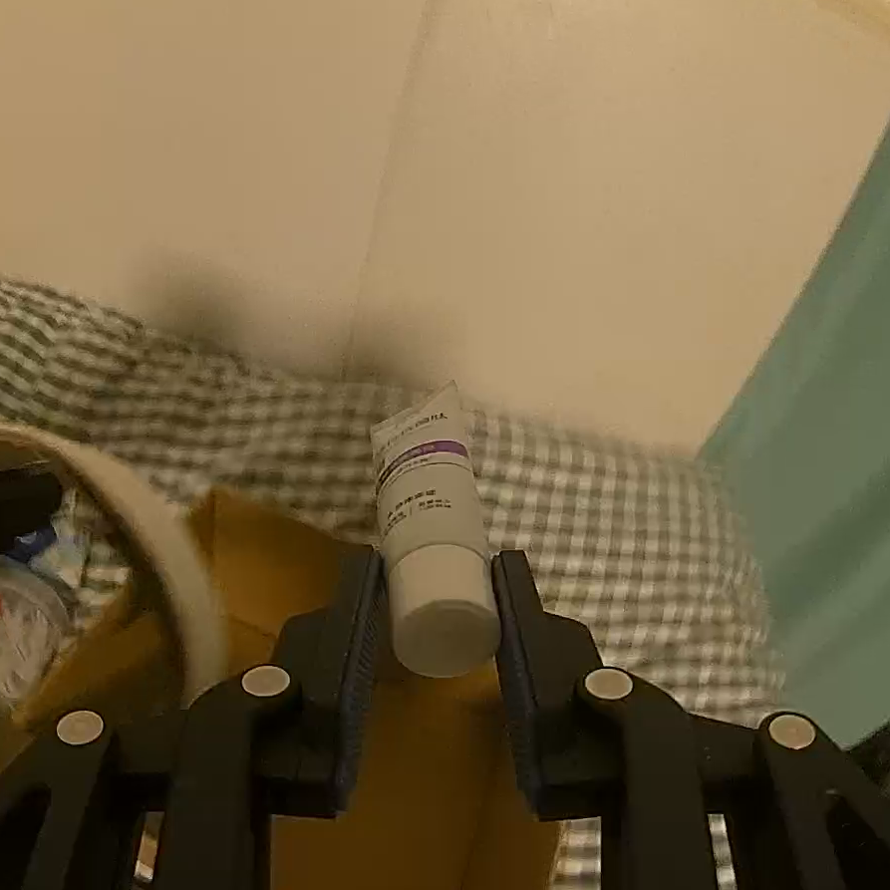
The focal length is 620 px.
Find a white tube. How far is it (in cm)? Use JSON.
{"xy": [430, 525], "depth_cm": 12.8}
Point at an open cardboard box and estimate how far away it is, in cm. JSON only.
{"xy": [396, 814], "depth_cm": 28.5}
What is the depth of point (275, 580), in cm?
32.7
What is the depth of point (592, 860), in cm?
27.2
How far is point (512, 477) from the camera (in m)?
0.445
